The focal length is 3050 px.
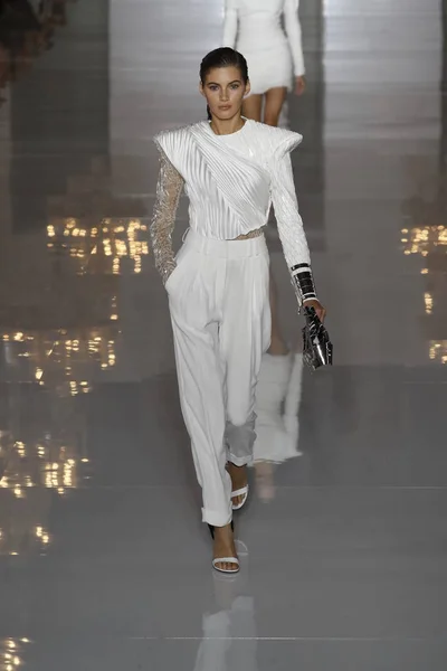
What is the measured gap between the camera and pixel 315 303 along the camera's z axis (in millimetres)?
8992

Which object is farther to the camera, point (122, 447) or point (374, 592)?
point (122, 447)

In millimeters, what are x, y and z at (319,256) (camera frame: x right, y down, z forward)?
(534, -440, 17047)

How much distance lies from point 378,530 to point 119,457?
1587 mm

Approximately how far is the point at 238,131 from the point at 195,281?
1.56 feet

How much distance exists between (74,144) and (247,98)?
142 inches

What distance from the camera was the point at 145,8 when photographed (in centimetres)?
3537

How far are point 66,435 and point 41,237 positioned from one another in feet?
20.0

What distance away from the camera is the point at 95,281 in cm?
1628

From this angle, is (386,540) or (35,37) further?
(35,37)

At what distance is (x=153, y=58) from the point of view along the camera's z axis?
1192 inches

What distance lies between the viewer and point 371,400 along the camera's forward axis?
12.8 m

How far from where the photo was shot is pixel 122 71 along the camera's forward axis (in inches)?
1143

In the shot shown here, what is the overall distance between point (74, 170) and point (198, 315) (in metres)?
12.0

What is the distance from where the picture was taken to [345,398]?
12852 millimetres

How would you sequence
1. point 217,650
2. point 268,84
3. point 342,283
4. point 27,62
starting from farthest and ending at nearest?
1. point 27,62
2. point 268,84
3. point 342,283
4. point 217,650

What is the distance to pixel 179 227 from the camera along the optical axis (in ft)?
59.6

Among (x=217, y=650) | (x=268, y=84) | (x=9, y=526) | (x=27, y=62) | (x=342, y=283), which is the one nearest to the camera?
(x=217, y=650)

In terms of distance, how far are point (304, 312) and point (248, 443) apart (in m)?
1.14

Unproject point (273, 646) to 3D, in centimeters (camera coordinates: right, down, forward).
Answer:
(14, 87, 856)

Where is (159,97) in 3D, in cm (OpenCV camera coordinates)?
(-56, -206, 2647)

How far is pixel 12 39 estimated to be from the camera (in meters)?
32.2

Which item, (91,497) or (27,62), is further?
(27,62)
